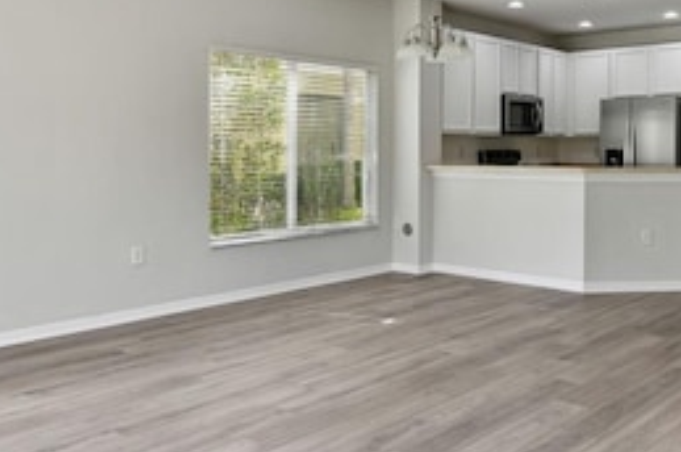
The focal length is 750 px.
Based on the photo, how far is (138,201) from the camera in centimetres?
527

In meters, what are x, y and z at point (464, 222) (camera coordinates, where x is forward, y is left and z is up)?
(6.85, -1.18, 0.06)

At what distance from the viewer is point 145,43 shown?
17.0ft

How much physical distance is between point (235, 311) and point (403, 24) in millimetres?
3134

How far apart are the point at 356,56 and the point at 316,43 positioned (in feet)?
1.60

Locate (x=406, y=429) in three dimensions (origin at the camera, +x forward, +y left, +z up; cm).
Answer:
(319, -29, -83)

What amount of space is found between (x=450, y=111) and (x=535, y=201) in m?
1.57

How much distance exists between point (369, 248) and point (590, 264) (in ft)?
6.67

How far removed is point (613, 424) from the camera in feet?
10.3

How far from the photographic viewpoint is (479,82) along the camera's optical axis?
7.60m

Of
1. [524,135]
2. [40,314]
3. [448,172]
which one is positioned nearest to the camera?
[40,314]

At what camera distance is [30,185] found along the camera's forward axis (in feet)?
15.6

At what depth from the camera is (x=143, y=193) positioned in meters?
5.29

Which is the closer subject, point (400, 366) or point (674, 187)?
point (400, 366)

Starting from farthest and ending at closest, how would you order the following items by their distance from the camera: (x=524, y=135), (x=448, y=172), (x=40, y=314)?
1. (x=524, y=135)
2. (x=448, y=172)
3. (x=40, y=314)

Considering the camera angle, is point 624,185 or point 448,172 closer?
point 624,185

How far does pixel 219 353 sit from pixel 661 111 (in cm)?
555

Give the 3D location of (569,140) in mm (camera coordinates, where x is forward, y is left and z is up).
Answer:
(9058, -2912, 1092)

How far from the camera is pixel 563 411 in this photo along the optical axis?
10.9ft

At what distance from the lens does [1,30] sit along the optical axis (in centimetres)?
454

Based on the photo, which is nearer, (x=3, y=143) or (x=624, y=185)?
(x=3, y=143)

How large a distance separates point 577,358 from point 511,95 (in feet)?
14.5

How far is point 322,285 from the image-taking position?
21.2 ft
